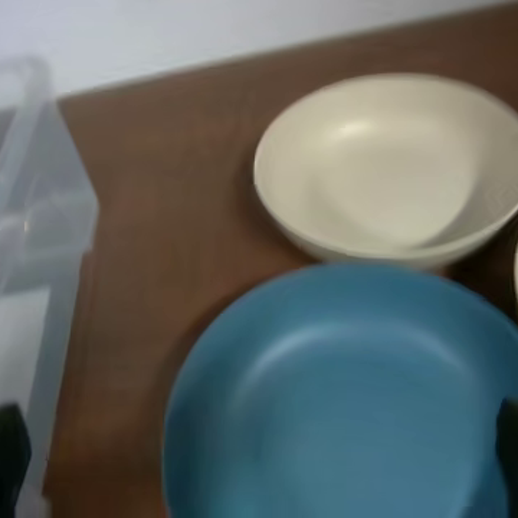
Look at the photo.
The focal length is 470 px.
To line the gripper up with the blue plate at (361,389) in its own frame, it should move 68 mm to the right and 124 mm down.
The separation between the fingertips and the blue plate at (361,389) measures 213 mm.
